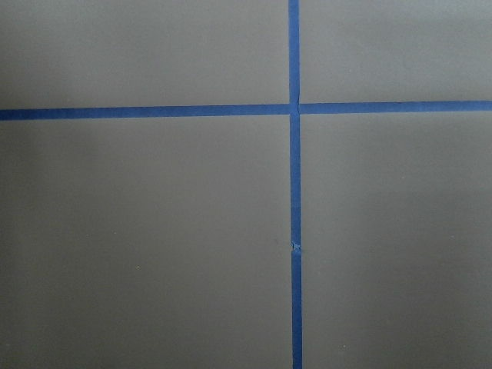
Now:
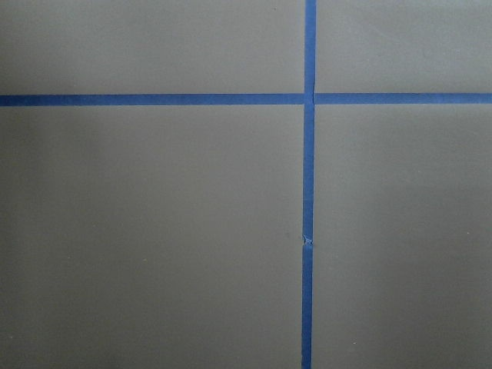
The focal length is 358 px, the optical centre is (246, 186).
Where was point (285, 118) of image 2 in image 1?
[271, 128]
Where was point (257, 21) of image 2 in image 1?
[243, 36]
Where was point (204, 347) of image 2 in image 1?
[197, 352]
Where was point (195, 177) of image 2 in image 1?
[185, 186]
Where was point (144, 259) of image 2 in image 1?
[137, 266]
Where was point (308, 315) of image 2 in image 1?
[298, 319]
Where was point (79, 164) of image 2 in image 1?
[73, 175]
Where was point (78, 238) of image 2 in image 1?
[72, 247]
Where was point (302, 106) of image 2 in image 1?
[288, 116]
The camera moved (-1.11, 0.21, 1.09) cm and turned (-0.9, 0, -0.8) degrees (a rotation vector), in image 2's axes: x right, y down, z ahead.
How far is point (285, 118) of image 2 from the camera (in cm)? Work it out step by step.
Match in image 1: (271, 128)
Lens distortion: small
Without the rotation = (271, 128) rotated by (0.9, 0, 0.8) degrees = (272, 123)
Shift in x = 272 - 285 = -13 px
Pixels from centre = 272 - 246 = 26 px
Depth = (focal length * move right - pixels from centre * move ahead) / shift = (358 * (-1.11) - 26 * 1.09) / (-13) = (-397.38 - 28.34) / (-13) = -425.72 / (-13) = 32.7 cm
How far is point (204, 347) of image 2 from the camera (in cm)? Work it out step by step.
Match in image 1: (197, 352)
Lens distortion: small
Without the rotation = (197, 352) rotated by (0.9, 0, 0.8) degrees = (195, 345)
Shift in x = 195 - 204 = -9 px, too small to triangulate
Depth ~ 35.4 cm
